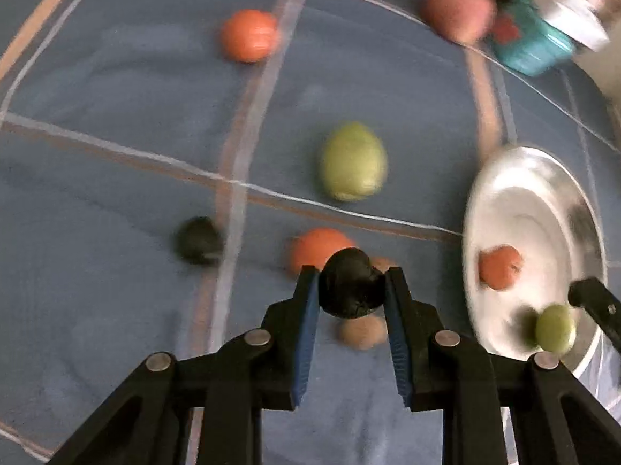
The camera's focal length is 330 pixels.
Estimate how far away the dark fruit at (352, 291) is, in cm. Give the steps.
True span ≈ 2.7 cm
Endpoints: (352, 247), (352, 319)
Span in pixels = 319 - 247 = 72 px
Distance from the camera = focal length * true span / span in pixels = 330 * 2.7 / 72 = 12.4 cm
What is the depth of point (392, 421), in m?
0.18
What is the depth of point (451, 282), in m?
0.23
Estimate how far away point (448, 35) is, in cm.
30.6
